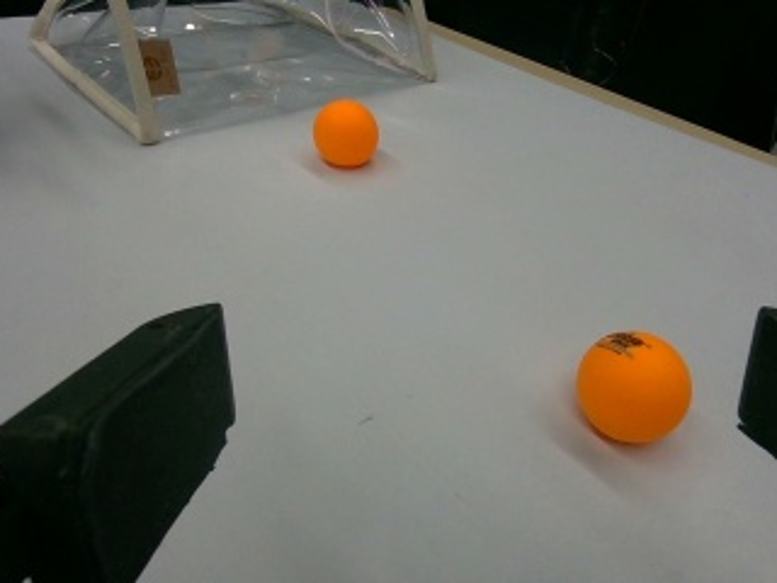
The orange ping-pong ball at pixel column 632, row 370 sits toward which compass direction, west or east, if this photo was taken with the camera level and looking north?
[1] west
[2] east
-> 2
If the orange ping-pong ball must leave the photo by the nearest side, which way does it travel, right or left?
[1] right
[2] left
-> 1
